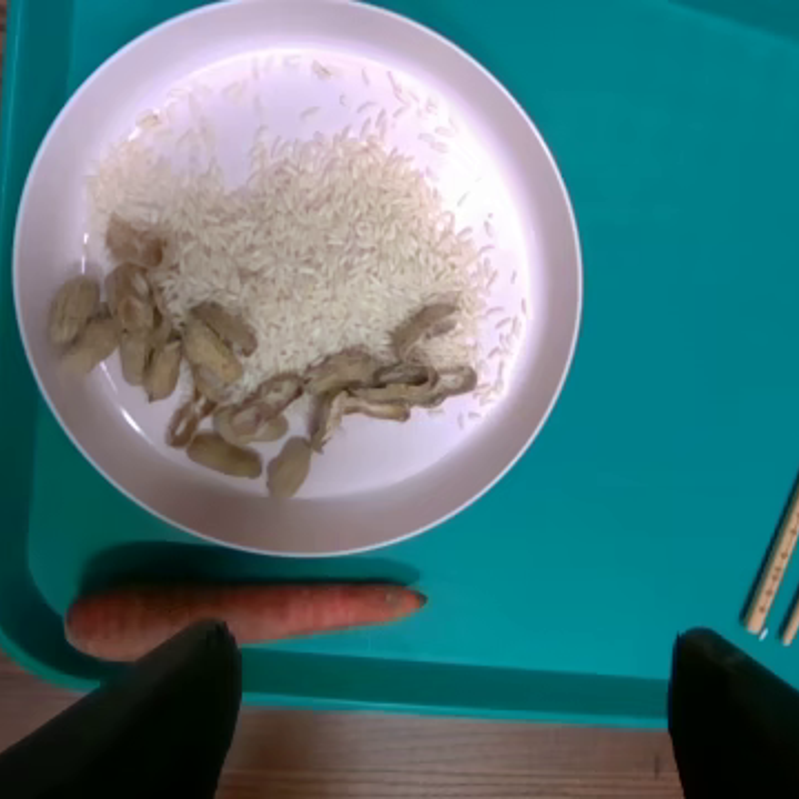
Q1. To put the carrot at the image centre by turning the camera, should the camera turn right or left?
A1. left

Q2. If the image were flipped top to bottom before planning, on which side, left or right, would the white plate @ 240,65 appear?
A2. left

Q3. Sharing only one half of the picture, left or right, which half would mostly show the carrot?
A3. left

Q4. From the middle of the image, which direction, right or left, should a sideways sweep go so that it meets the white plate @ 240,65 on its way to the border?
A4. left

